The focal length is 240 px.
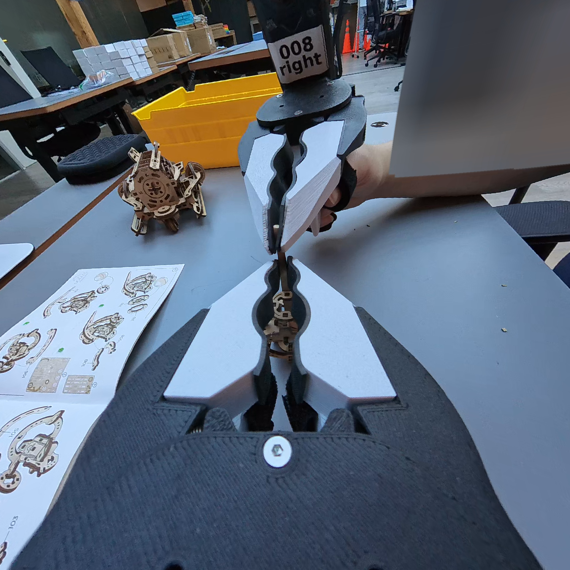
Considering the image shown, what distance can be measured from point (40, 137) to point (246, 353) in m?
2.944

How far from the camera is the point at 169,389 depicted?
67 millimetres

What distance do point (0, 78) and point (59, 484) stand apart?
3.350 metres

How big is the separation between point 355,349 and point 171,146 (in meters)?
0.494

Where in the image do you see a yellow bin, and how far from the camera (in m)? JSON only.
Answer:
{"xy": [210, 123], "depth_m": 0.390}

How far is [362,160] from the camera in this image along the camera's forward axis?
8.27 inches

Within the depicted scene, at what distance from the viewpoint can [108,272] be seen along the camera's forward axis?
283 millimetres

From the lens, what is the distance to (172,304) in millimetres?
236

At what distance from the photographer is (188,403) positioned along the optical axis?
0.064 meters

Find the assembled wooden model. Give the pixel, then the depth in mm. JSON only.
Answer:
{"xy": [160, 191], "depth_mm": 298}

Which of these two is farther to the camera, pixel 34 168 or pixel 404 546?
pixel 34 168

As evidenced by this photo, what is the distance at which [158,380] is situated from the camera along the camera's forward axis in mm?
69

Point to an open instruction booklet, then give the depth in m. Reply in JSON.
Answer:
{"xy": [77, 324], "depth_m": 0.223}

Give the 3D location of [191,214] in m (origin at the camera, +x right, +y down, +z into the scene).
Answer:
(-0.137, -0.103, 0.350)

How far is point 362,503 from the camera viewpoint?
4.3 cm

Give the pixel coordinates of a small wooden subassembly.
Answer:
[281,311]

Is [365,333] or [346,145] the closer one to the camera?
[365,333]

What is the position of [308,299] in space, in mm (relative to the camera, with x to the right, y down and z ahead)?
(10, 6, 101)

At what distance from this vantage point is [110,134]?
3261mm

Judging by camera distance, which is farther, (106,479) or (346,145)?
(346,145)

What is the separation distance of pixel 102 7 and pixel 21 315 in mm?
6898
